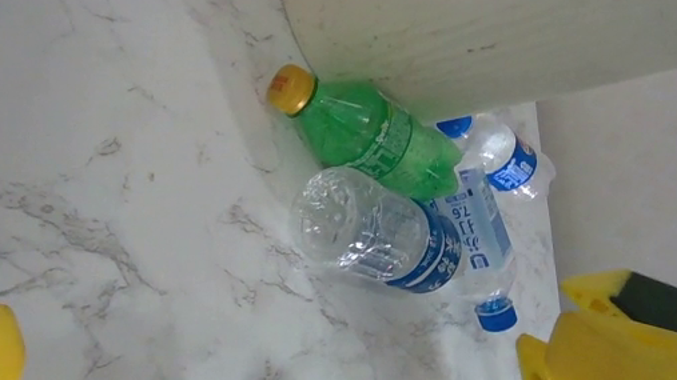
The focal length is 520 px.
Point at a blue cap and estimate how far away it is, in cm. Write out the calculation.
Pixel: (498, 315)
Edges: (480, 321), (514, 309)
Span in the image = √((514 − 480)² + (321 − 309)²) = 36 px
Physical span ≈ 3.1 cm
Distance from the camera = focal length × physical span ÷ span in the image = 520 × 3.1 ÷ 36 = 44.8 cm
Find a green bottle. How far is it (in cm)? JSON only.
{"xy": [355, 128], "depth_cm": 33.9}
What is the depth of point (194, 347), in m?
0.271
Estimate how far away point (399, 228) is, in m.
0.324
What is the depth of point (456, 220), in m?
0.426
